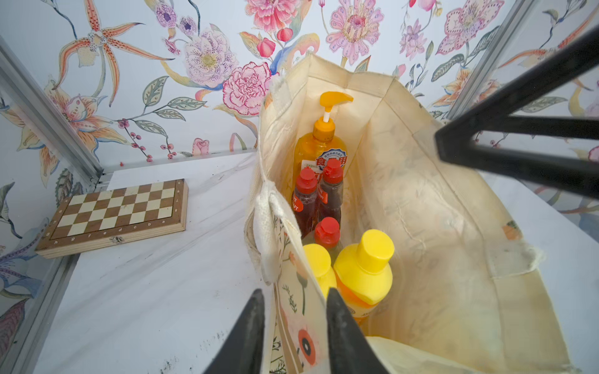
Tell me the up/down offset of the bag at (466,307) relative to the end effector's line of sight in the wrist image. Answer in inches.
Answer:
3.2 down
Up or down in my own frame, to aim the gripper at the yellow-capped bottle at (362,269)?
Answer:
down
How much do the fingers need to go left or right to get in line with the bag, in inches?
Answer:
5.7 right
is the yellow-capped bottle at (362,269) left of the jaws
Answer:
no
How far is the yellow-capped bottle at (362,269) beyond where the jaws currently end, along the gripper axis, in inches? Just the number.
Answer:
2.4
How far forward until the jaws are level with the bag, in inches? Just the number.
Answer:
2.0
